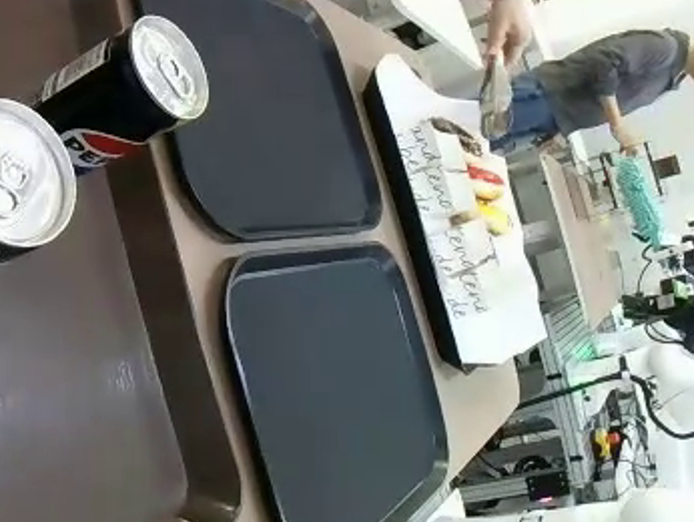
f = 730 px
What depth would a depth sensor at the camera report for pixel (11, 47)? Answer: 0.385 meters
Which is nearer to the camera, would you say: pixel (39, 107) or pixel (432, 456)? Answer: pixel (39, 107)
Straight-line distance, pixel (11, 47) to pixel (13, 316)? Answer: 0.163 meters
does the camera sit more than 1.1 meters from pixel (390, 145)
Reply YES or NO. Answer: NO
